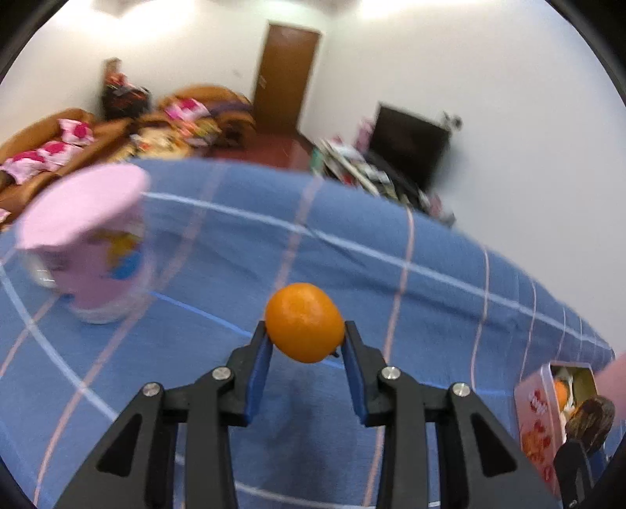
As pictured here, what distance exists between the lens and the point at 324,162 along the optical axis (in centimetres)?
208.8

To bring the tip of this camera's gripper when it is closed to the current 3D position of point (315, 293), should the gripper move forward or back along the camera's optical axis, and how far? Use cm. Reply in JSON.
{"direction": "back", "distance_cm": 2.3}

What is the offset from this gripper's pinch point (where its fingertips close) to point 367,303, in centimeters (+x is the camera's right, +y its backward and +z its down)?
(4.8, -5.0, -0.7)

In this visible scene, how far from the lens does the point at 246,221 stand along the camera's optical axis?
195mm

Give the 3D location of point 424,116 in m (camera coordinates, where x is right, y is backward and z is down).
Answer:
(0.851, -1.318, -1.092)

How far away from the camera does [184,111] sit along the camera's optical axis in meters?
2.272

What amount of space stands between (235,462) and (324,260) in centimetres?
15.3

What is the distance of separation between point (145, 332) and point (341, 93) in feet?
10.536

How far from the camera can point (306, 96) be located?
333.1 cm

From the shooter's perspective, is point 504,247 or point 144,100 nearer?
point 504,247

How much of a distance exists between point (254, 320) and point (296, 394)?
0.191ft

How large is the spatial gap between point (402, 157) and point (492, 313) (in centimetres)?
153.7

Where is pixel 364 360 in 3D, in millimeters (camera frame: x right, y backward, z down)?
(23, -88, 36)

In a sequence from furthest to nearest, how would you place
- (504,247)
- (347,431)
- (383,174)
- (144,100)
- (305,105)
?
1. (305,105)
2. (144,100)
3. (383,174)
4. (504,247)
5. (347,431)

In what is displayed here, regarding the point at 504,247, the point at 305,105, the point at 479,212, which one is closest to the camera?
the point at 504,247

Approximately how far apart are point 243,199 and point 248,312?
3.87 inches

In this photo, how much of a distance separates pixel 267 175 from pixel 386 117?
1.766 m

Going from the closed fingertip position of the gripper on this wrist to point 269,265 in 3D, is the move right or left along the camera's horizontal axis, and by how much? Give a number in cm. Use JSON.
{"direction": "left", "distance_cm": 2.9}

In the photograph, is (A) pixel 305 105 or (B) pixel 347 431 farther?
(A) pixel 305 105

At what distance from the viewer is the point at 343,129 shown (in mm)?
2439

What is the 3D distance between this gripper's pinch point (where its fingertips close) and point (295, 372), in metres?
0.033

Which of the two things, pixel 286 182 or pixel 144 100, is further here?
pixel 144 100

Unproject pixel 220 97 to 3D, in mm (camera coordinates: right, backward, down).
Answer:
(-1221, -2647, -2440)

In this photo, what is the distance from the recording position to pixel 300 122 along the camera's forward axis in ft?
12.015

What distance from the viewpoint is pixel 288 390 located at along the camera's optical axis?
0.429 feet

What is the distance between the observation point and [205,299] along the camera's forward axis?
16.4 cm

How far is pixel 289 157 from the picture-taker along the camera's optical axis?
294.1 centimetres
